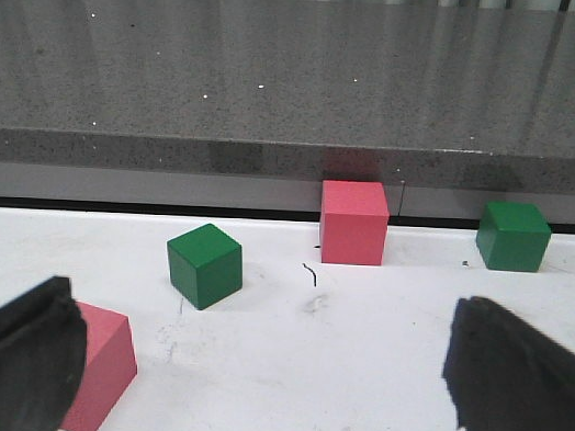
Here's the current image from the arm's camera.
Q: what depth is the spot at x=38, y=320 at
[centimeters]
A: Around 8.5 centimeters.
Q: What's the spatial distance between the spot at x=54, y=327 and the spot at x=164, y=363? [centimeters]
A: Around 34.9 centimeters.
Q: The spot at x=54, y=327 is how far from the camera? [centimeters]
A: Around 8.9 centimeters.
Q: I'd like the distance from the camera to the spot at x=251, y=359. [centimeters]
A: Around 42.6 centimeters.
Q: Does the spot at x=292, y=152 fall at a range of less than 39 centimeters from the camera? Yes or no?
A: No.
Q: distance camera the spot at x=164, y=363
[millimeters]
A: Around 420 millimeters.
